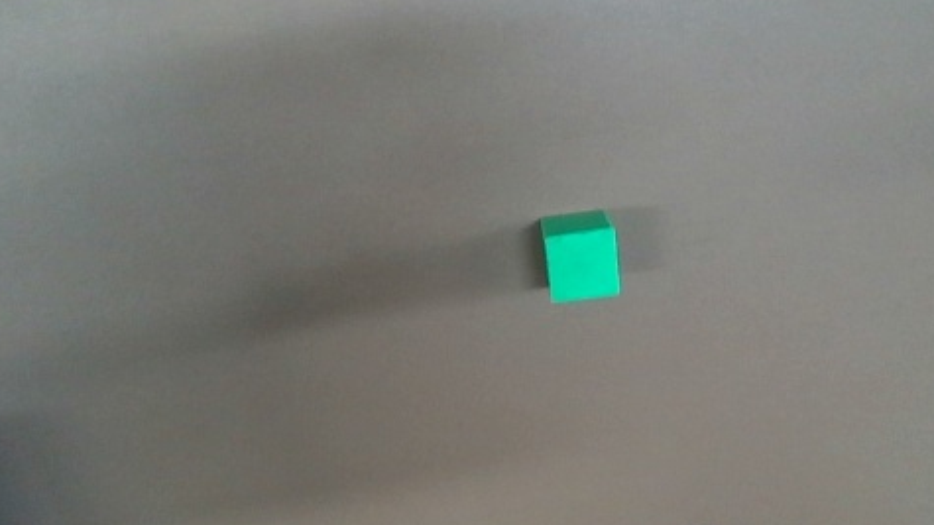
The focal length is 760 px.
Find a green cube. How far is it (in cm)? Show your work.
Position in the image: (579, 240)
Endpoints: (576, 212), (587, 298)
Apparent size = √((587 - 576)² + (298 - 212)²) = 87 px
Real size ≈ 4.5 cm
Distance from the camera = focal length × real size / apparent size = 760 × 4.5 / 87 = 39.3 cm
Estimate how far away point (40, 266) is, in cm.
41.3
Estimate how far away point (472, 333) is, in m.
0.432
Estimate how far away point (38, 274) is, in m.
0.414
